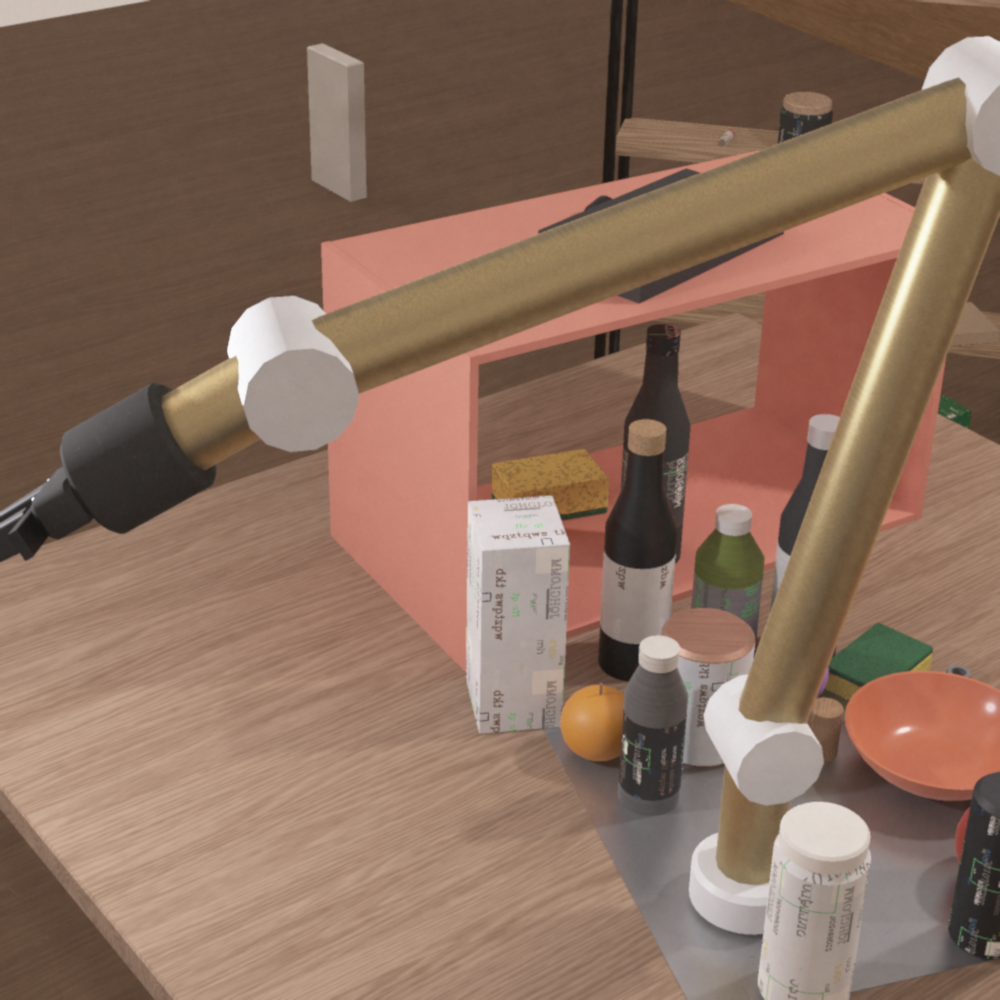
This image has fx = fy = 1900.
the box located at (x=516, y=613) vs the jar located at (x=814, y=904) farther	the box
pixel (x=946, y=22) vs pixel (x=596, y=558) closest	pixel (x=596, y=558)
real distance pixel (x=596, y=558) to the jar located at (x=814, y=904)	2 feet
